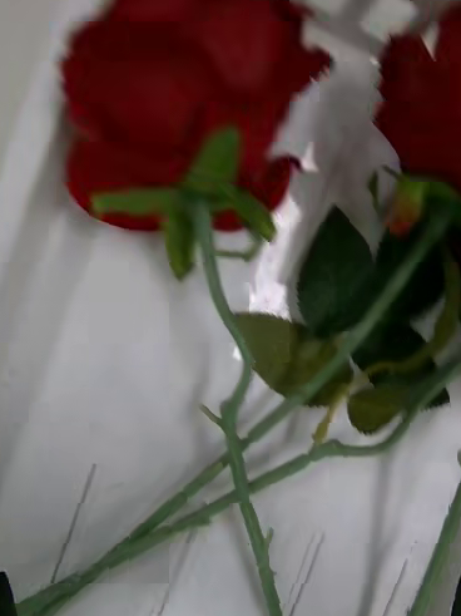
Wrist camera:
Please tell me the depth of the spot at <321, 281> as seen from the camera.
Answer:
About 20.9cm.
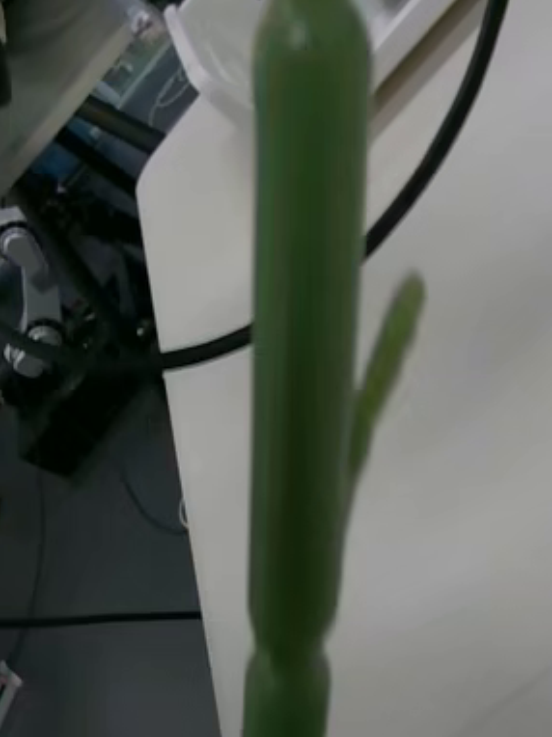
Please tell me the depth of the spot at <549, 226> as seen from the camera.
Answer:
About 39.8cm.
